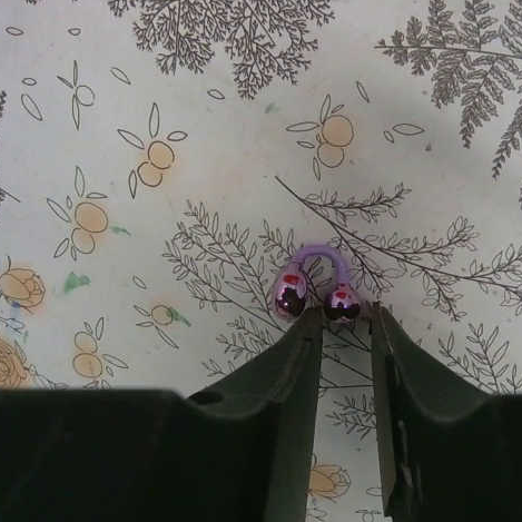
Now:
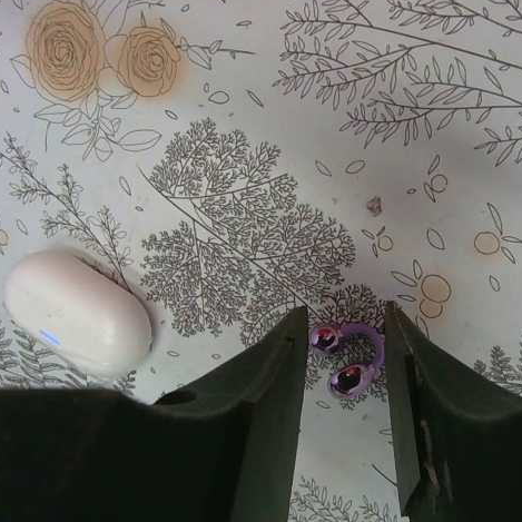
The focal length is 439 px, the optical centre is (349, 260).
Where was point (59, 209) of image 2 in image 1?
out of view
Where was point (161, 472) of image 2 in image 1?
on the gripper
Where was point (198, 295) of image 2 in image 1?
out of view
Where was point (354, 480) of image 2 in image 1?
[253, 199]
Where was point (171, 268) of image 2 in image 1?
out of view
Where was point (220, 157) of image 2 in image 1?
out of view
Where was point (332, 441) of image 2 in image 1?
[226, 146]
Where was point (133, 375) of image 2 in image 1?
out of view
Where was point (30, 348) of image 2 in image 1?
out of view
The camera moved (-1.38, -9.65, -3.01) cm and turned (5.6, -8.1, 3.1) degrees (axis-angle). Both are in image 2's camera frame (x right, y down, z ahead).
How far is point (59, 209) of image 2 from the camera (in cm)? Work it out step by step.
Same point in image 1: out of view, so can't triangulate
Depth by eye: about 19.5 cm
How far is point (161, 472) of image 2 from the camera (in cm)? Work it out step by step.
Same point in image 1: it moves with the camera, so can't triangulate
Depth by eye: about 4.3 cm
